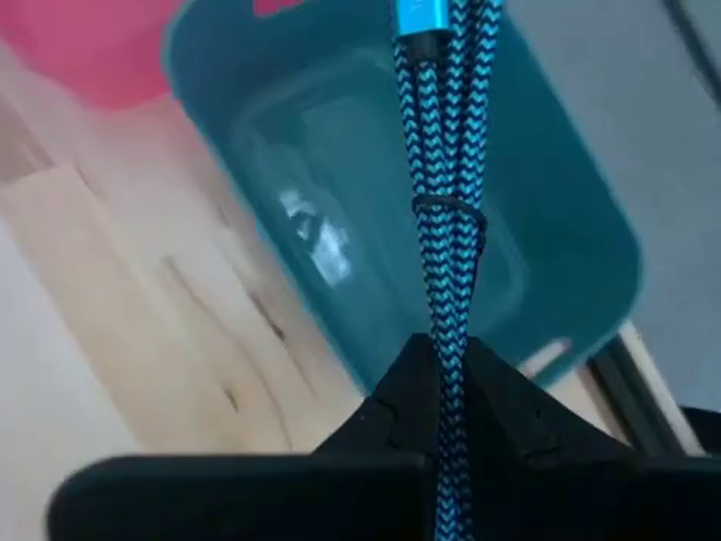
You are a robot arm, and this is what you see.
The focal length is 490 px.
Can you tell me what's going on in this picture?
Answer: A folded blue and black braided cable is held by a dark gripper above an empty teal bin, with something pink in the corner and a light wooden surface below.
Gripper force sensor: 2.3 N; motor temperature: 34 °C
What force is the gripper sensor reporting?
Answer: The gripper force sensor reads 2.3 N.
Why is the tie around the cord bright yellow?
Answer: The tie around the cord isn't yellow; it's black.
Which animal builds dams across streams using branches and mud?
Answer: The beaver
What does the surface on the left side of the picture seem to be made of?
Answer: It looks like it's made of pale wood with a visible grain.
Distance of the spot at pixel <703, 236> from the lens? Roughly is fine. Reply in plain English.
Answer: The depth is 140cm.
